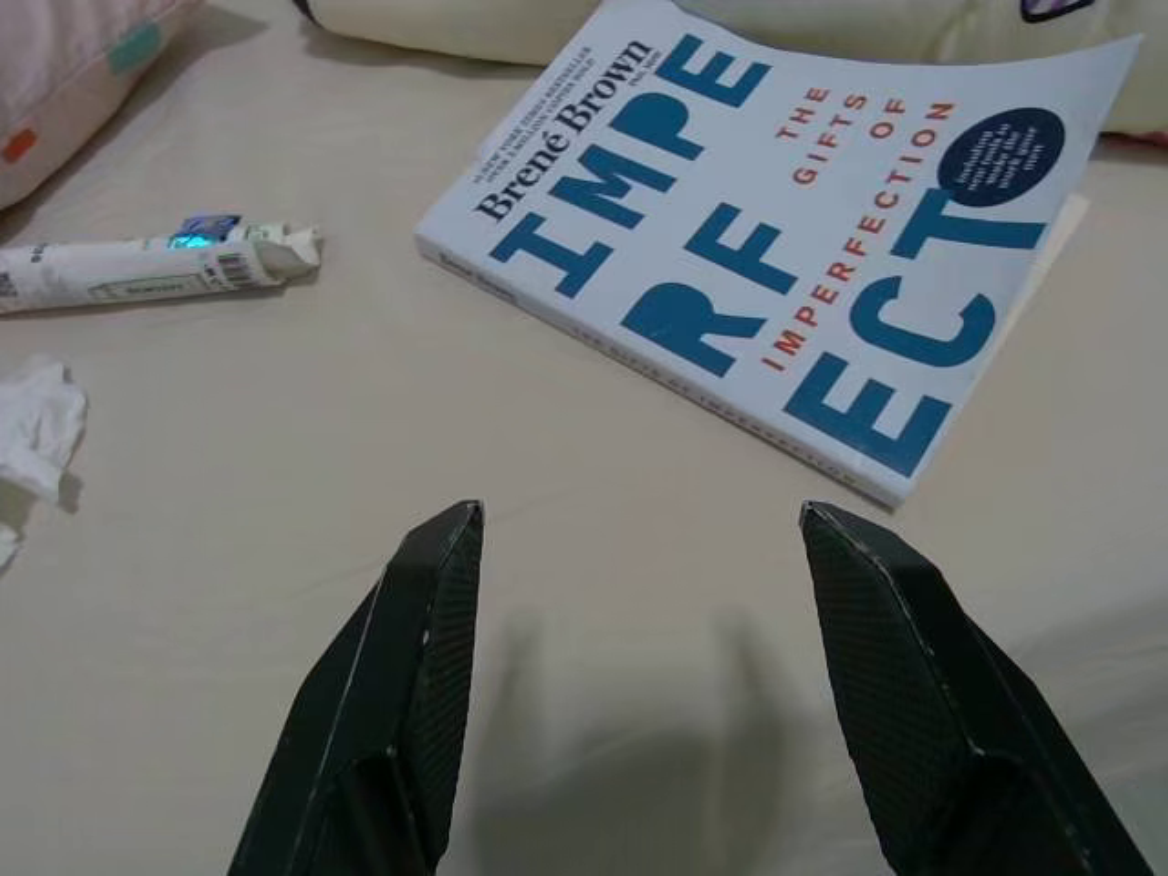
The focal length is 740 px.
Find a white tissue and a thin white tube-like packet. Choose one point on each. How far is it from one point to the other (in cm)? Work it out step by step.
White tissue: pixel (42, 406), depth ≈ 24.8 cm
Thin white tube-like packet: pixel (221, 254), depth ≈ 27.0 cm
Difference in the image plane ≈ 7.4 cm
Depth difference = 27.0 − 24.8 = 2.2 cm
Total distance = √(difference in the image plane² + depth difference²) = √(7.4² + 2.2²) = 7.7 cm
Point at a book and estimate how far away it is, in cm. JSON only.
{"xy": [805, 238], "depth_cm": 24.9}
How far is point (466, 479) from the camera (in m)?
0.225
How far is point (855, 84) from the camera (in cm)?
27.1
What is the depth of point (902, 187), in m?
0.247
